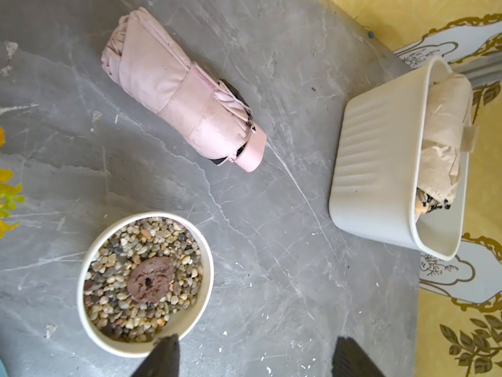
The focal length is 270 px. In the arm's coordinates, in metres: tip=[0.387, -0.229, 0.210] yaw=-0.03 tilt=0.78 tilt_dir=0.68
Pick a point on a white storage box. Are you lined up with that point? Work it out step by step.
White storage box: at (381, 135)
Going straight down, the gripper lands at: (148, 275)
Gap right in the image ≈ 0.309 m
Gap up in the image ≈ 0.135 m
Image right, in the arm's axes = (cos(yaw), sin(yaw)) = (cos(-0.03), sin(-0.03)) = (1.000, -0.030)
Image up, in the arm's axes = (-sin(yaw), cos(yaw)) = (0.030, 1.000)
Move = gap right × image right + gap up × image up = 0.309 × (1.000, -0.030) + 0.135 × (0.030, 1.000) = (0.313, 0.126) m
New position = tip + move = (0.387, -0.229) + (0.313, 0.126) = (0.700, -0.103) m
Length of the move = √(0.313² + 0.126²) = 0.337 m
Lined up (within 0.02 m)? 0.337 ≥ 0.02, so no
